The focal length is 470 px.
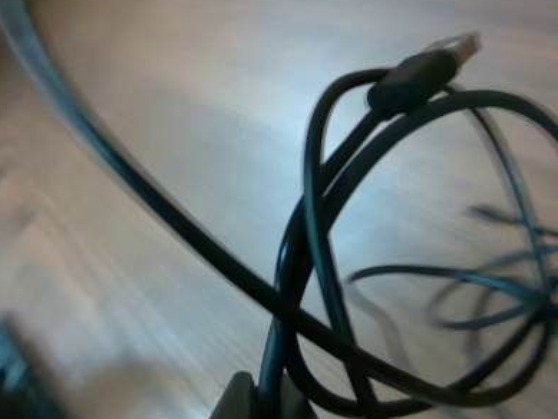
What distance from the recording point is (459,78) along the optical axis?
37.4 cm

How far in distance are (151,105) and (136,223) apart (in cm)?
14.9

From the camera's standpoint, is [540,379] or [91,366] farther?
[91,366]

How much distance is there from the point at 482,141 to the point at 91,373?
0.425 m

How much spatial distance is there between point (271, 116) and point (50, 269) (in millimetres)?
330

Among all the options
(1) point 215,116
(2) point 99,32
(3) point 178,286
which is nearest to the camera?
(3) point 178,286

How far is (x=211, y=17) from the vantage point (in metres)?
0.551

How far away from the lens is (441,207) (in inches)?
13.69

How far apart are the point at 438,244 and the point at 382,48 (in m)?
0.188

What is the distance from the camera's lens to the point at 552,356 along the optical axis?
28.4cm

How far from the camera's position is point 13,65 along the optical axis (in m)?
0.773

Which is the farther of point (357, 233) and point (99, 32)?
point (99, 32)

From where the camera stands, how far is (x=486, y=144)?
34.6 centimetres

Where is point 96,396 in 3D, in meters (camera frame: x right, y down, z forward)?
(-0.183, 0.188, 0.455)

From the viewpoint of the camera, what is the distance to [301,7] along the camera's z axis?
1.588ft

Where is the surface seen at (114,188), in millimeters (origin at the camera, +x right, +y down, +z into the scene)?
(-193, -24, 541)

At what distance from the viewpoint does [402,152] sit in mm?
377

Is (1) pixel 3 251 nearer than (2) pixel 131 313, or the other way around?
(2) pixel 131 313

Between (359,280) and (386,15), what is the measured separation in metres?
0.244

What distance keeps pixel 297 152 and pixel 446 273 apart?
0.171 meters

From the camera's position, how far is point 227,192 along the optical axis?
45.3 cm

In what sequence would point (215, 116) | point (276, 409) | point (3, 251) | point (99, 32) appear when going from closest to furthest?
point (276, 409)
point (215, 116)
point (3, 251)
point (99, 32)

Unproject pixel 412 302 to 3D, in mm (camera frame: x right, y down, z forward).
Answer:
(96, 67, 336)
